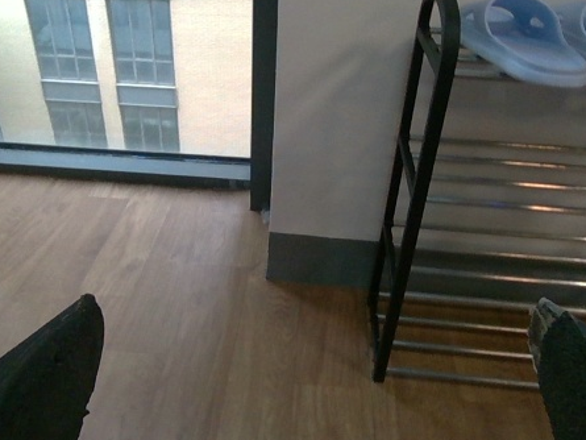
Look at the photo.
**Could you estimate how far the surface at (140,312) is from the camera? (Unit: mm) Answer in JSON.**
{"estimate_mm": 873}

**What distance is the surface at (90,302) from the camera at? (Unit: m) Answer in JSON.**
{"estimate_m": 0.092}

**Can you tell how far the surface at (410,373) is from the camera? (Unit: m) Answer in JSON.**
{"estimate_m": 0.779}

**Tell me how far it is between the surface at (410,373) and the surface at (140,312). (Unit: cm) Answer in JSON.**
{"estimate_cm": 44.1}

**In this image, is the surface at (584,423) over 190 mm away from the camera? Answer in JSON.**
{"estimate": false}

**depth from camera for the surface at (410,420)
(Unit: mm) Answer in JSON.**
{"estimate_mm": 719}

